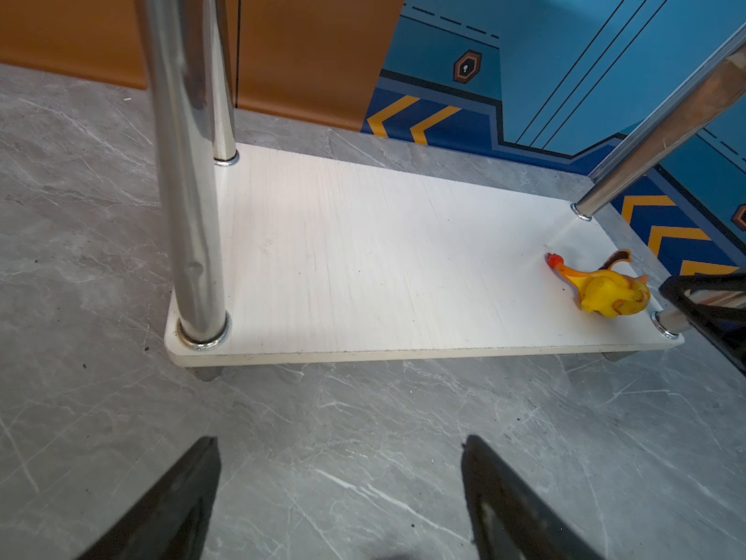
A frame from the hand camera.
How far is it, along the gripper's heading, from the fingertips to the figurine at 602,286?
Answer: Roughly 195 mm.
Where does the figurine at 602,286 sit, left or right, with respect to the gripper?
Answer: Right.
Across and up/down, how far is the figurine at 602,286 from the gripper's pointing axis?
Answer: Right by 250 mm; down by 54 mm.
